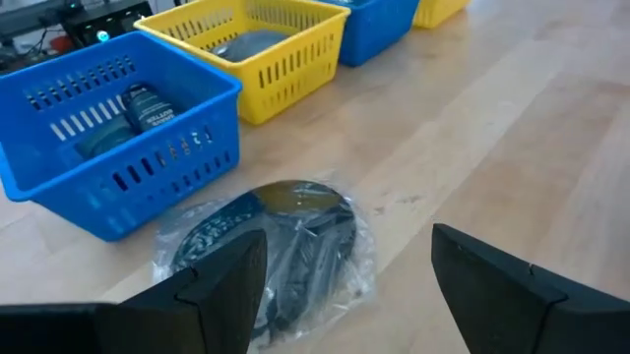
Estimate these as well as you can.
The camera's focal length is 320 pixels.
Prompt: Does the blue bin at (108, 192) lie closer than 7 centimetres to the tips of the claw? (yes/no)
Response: no

